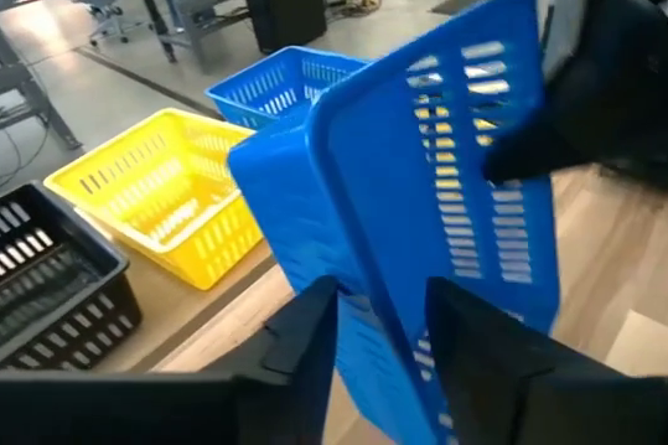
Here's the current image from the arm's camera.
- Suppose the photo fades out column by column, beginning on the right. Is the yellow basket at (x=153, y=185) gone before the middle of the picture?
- no
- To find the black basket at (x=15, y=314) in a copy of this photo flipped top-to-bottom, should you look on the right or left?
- left
